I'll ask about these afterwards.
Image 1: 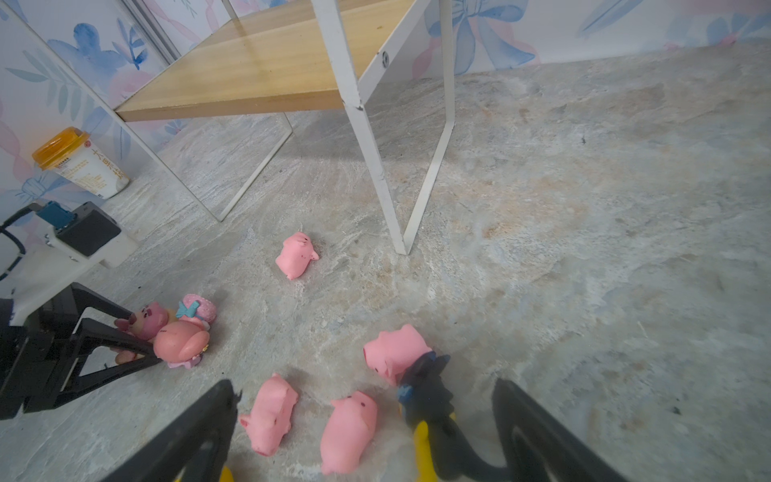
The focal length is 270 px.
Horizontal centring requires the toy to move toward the right.
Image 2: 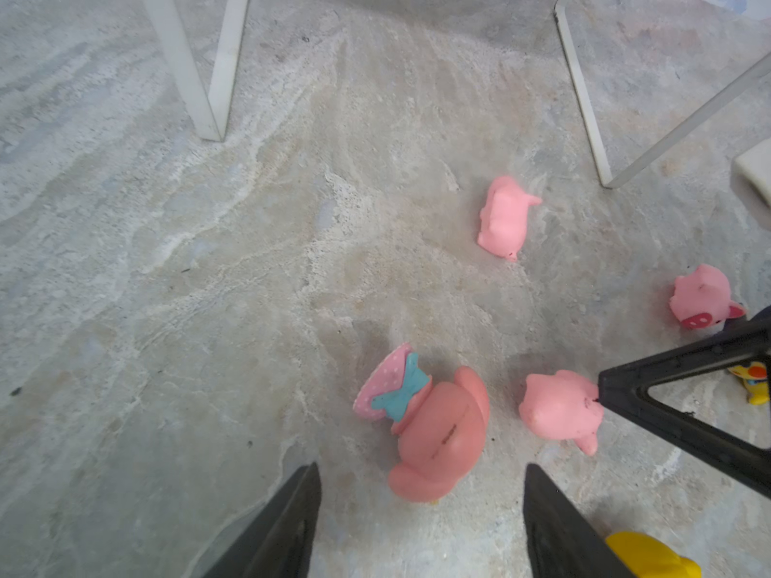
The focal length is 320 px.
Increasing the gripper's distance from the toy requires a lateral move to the left.
